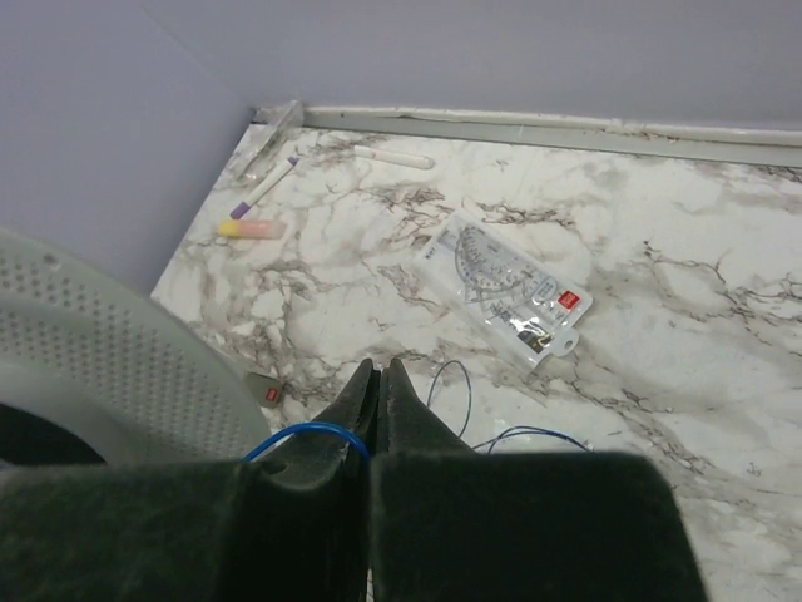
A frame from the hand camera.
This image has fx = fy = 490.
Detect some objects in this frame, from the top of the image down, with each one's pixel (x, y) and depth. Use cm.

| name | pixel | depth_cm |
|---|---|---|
| clear plastic package | [270, 127] | 72.6 |
| white pen | [420, 162] | 54.3 |
| white pen | [283, 168] | 67.8 |
| clear plastic package | [526, 311] | 41.2 |
| white perforated plastic object | [83, 353] | 14.9 |

